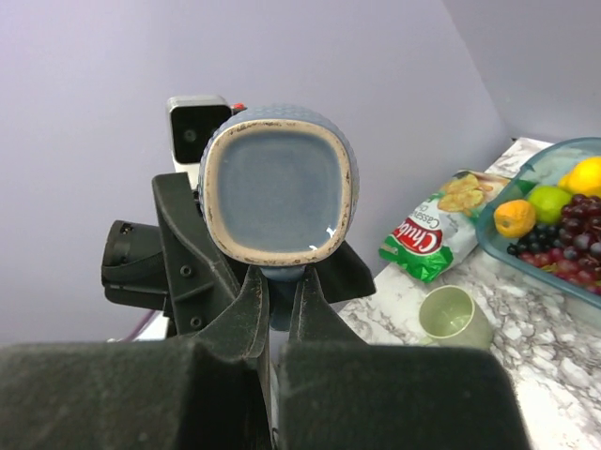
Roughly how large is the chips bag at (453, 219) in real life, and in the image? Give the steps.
True size ≈ 23.9 cm
Endpoints: (403, 268), (499, 176)
Size in pixels = √((499 − 403)² + (268 − 176)²) = 133 px
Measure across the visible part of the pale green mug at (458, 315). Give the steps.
True size ≈ 9.6 cm
Endpoints: (419, 313), (486, 318)
Size in pixels = √((486 − 419)² + (318 − 313)²) = 67 px
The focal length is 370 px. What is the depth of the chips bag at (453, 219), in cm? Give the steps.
Distance = focal length × true size / size in pixels = 370 × 23.9 / 133 = 66.5 cm
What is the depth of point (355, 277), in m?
0.183
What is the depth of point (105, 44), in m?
0.524
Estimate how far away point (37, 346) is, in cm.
3.4
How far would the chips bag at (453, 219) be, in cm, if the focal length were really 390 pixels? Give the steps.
Distance = focal length × true size / size in pixels = 390 × 23.9 / 133 = 70.1 cm
